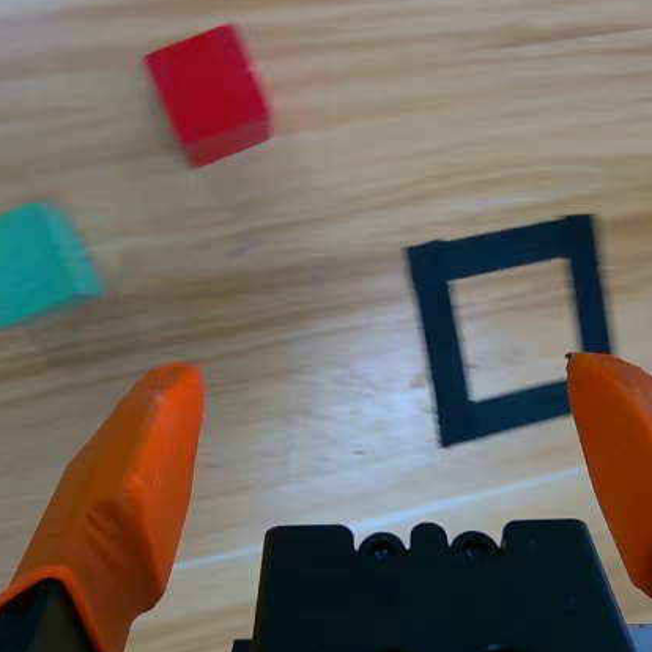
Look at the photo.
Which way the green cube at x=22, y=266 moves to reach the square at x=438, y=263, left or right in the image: right.
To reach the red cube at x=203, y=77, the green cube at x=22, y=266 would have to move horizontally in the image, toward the right.
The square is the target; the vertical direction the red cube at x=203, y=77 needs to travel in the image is down.
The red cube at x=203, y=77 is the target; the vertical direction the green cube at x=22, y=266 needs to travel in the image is up.
